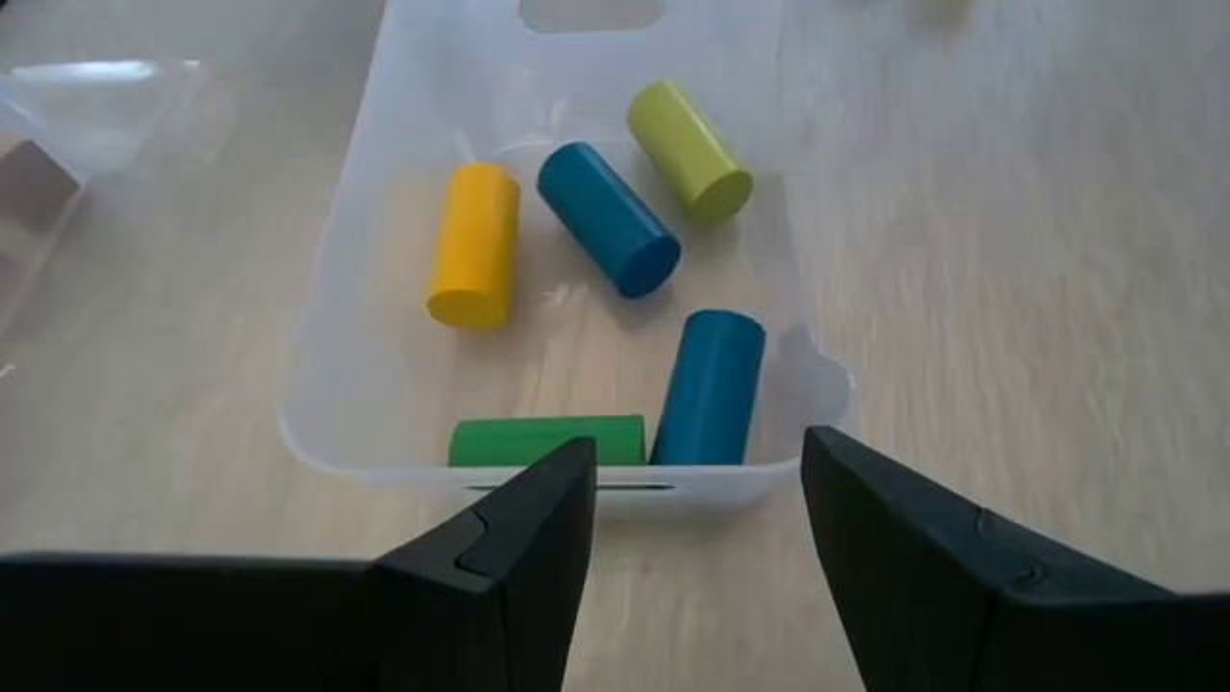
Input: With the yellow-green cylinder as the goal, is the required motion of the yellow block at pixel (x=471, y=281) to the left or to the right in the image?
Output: right
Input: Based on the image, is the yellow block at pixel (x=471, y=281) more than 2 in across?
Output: no
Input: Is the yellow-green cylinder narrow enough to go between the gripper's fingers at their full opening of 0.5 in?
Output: no
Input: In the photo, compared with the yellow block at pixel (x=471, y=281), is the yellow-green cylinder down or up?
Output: up
